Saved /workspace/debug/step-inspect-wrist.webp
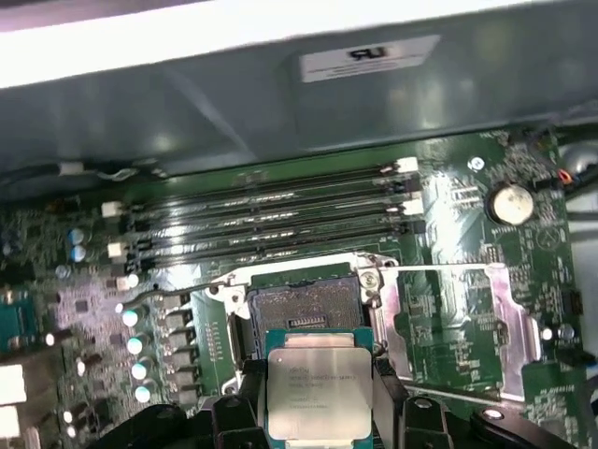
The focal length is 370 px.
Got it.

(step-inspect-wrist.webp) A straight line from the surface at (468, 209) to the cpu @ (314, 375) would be 4.6 in long.
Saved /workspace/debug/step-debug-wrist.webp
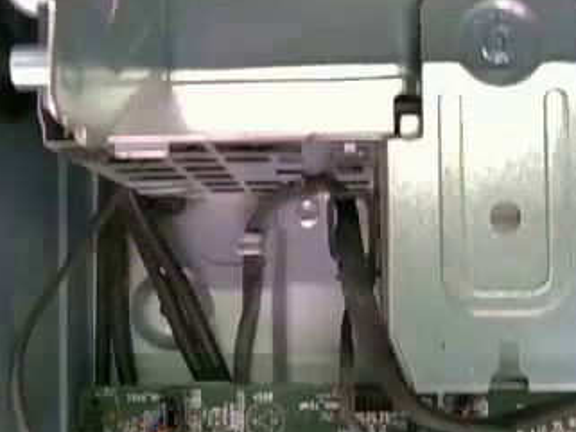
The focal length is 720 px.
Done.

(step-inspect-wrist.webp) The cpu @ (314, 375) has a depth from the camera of 6.0 in.
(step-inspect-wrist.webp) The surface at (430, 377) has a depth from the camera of 7.8 in.
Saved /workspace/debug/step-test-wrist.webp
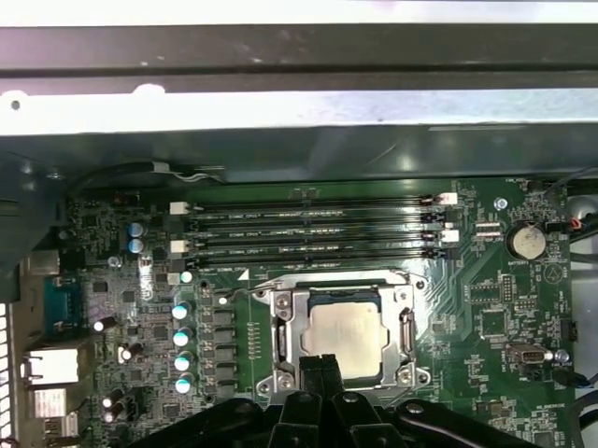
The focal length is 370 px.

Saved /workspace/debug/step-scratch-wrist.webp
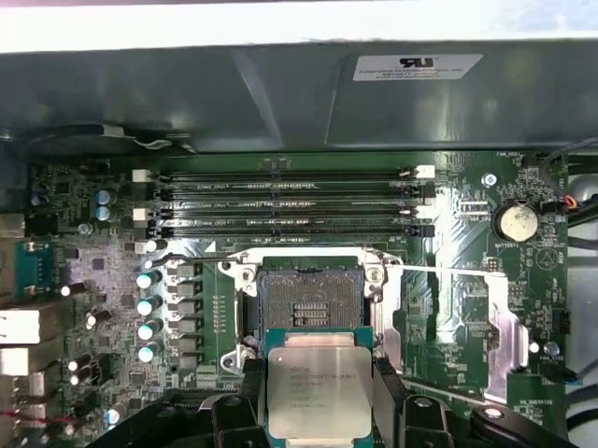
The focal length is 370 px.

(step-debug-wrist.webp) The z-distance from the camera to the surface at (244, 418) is 8.8 in.
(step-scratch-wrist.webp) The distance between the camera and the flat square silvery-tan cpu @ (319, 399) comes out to 6.0 in.
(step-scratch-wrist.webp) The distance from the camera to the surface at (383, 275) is 7.9 in.
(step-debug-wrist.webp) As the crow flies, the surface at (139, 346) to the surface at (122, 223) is 1.6 in.
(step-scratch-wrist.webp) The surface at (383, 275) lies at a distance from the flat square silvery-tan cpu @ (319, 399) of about 3.0 in.
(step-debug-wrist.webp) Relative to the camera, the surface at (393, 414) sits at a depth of 8.5 in.
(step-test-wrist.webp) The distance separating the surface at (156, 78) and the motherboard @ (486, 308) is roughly 8.8 in.
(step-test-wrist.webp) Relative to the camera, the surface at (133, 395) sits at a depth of 8.0 in.
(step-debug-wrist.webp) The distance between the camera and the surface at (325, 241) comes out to 9.0 in.
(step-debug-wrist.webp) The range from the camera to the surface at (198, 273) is 9.1 in.
